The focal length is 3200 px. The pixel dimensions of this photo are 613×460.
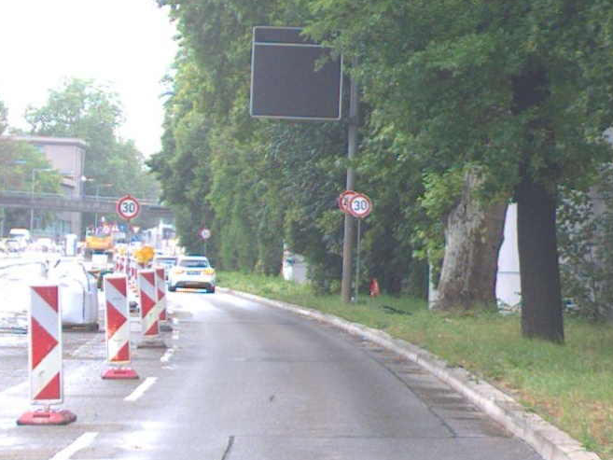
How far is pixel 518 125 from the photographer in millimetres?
48841

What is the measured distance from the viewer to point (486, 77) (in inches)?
1930

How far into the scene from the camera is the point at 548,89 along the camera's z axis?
5022cm

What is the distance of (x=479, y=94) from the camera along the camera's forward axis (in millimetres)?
48826

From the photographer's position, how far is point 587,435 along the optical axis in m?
24.6
